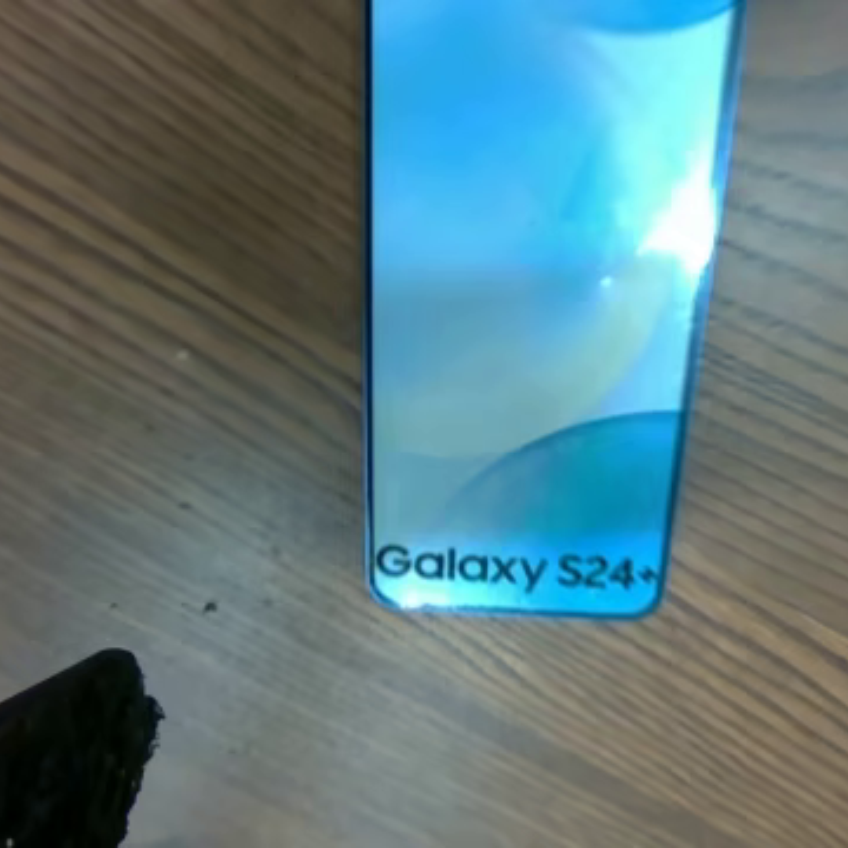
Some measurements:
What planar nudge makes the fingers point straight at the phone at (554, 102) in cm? 0.7 right; 6.3 up
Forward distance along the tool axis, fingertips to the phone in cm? 9.7
